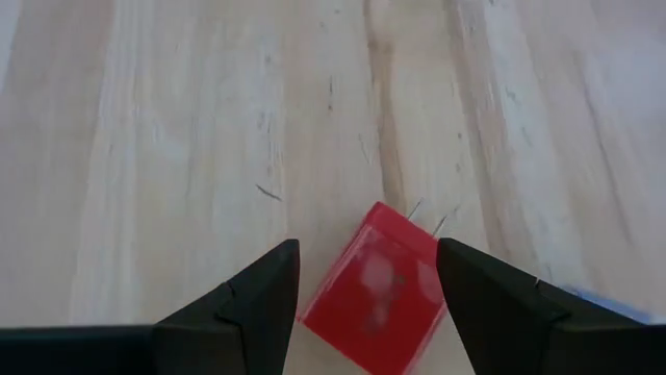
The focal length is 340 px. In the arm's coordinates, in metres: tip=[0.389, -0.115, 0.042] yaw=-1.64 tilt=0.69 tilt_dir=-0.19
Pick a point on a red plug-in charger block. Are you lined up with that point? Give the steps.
Red plug-in charger block: at (380, 292)
Going straight down, the gripper lands at: (358, 258)
Offset right in the picture ≈ 0.008 m
Offset up in the picture ≈ -0.012 m
Picture right, in the arm's axes = (cos(yaw), sin(yaw)) = (cos(-1.64), sin(-1.64)) = (-0.069, -0.998)
Picture up, in the arm's axes = (-sin(yaw), cos(yaw)) = (0.998, -0.069)
Move = offset right * picture right + offset up * picture up = 0.008 * (-0.069, -0.998) + (-0.012) * (0.998, -0.069) = (-0.013, -0.007) m
Target = tip + move = (0.389, -0.115) + (-0.013, -0.007) = (0.376, -0.122) m
Distance to move = sqrt((-0.013)^2 + (-0.007)^2) = 0.015 m
Lined up (within 0.02 m)? 0.015 < 0.02, so yes
